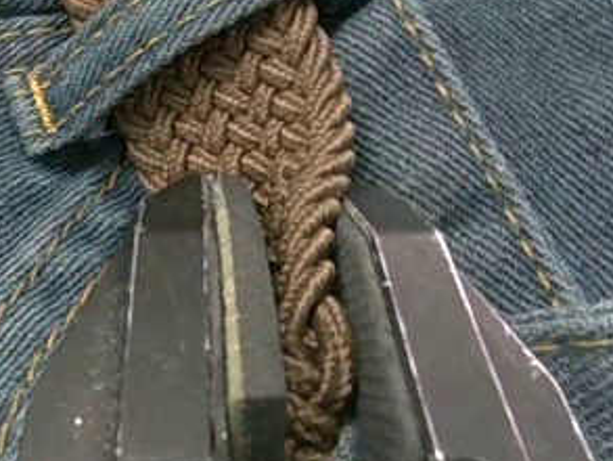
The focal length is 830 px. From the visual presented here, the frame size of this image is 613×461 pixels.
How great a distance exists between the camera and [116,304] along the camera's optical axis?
6.9 cm

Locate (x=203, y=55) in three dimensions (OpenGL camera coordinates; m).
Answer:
(-0.012, 0.020, -0.094)

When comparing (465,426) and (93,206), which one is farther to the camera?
(93,206)

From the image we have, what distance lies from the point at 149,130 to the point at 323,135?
20 millimetres

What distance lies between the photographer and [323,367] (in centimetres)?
8.1

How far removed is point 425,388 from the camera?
66 mm

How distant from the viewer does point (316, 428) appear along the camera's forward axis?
0.079 m

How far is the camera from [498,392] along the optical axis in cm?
6.6

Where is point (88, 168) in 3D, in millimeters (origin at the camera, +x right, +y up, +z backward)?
(-26, 7, -97)

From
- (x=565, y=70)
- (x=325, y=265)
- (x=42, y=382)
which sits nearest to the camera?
(x=42, y=382)

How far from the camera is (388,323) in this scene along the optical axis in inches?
2.78

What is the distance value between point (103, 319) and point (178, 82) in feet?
0.116

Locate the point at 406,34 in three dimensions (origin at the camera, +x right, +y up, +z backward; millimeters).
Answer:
(12, 23, -98)

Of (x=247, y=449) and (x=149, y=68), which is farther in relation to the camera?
(x=149, y=68)

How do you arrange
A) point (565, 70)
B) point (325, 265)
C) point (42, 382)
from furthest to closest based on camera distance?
point (565, 70) > point (325, 265) > point (42, 382)

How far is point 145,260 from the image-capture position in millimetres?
72

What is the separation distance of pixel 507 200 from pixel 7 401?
5.8 centimetres

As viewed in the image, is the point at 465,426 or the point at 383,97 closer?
the point at 465,426

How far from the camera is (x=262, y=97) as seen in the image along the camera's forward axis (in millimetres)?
93

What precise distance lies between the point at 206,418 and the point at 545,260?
1.81 inches

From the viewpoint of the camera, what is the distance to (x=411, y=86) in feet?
0.320
